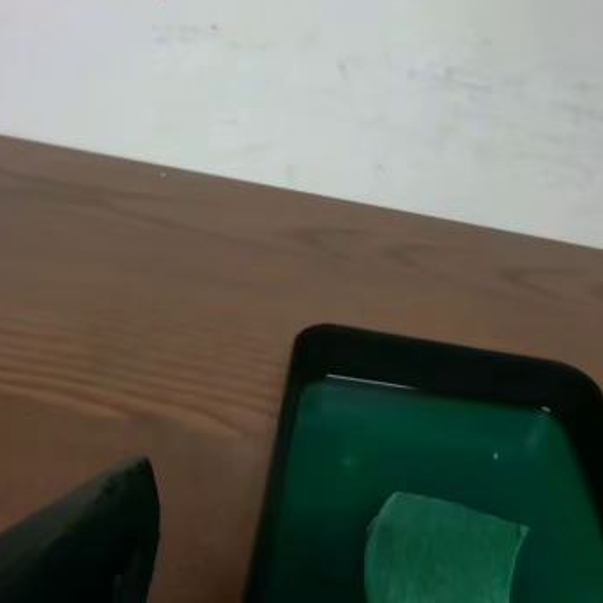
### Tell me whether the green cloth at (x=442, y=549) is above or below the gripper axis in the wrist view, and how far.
134 millimeters down

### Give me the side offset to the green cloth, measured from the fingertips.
27 millimeters right

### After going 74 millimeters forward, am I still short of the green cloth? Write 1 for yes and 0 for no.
1

